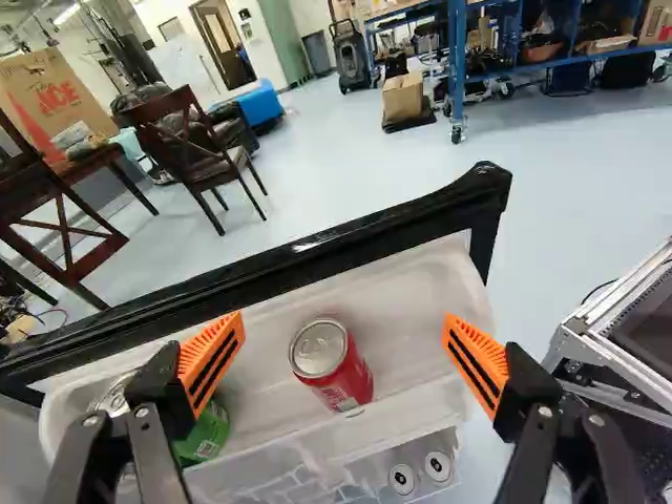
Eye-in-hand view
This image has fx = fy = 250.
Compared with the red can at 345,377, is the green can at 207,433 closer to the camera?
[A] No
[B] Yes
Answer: A
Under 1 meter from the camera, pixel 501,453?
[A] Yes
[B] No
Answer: A
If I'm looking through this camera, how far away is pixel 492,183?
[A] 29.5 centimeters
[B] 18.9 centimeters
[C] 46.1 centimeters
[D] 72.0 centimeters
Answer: B
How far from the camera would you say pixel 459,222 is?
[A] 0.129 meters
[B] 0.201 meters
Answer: B
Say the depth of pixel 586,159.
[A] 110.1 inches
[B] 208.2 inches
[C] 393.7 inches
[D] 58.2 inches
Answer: D
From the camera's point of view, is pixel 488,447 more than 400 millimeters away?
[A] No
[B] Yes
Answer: B
